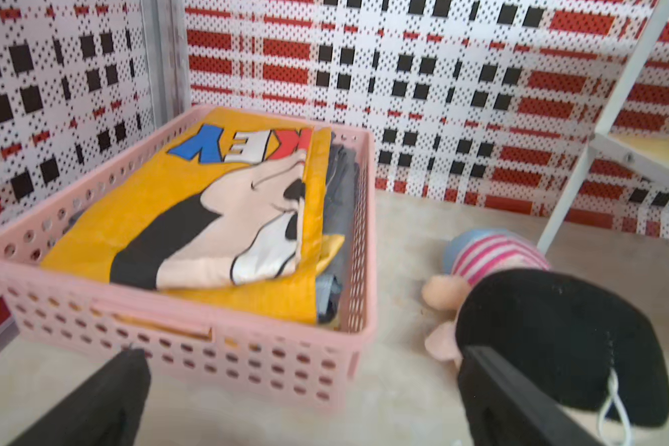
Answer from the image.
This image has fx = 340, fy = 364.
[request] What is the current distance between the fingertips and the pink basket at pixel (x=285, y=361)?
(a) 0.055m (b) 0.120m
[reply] (b) 0.120m
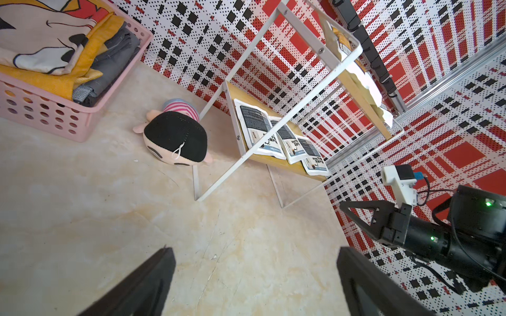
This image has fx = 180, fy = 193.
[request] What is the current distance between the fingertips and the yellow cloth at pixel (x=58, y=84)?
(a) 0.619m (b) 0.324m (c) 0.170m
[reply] (b) 0.324m
